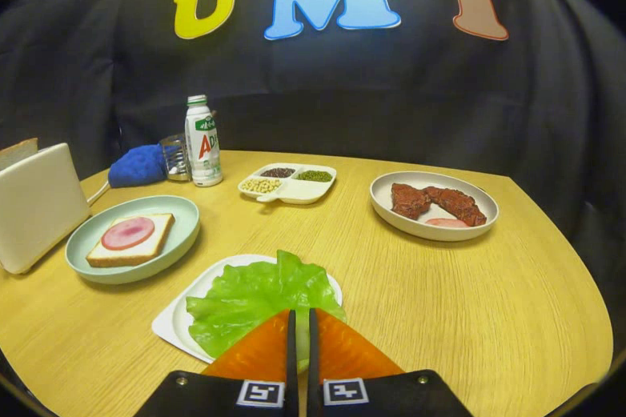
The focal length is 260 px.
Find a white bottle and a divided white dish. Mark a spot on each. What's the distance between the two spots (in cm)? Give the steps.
White bottle: at (202, 142), depth ≈ 47.6 cm
Divided white dish: at (306, 190), depth ≈ 45.6 cm
Gap in the image plane ≈ 23.5 cm
Depth gap = 47.6 − 45.6 = 2.0 cm
Straight-line distance = √(gap in the image plane² + depth gap²) = √(23.5² + 2.0²) = 23.6 cm
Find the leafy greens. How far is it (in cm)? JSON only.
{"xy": [258, 298], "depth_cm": 17.1}
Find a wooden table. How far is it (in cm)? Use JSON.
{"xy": [466, 311], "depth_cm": 19.8}
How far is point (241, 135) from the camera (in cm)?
73.8
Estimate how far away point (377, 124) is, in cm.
58.7
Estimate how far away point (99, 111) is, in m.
0.849
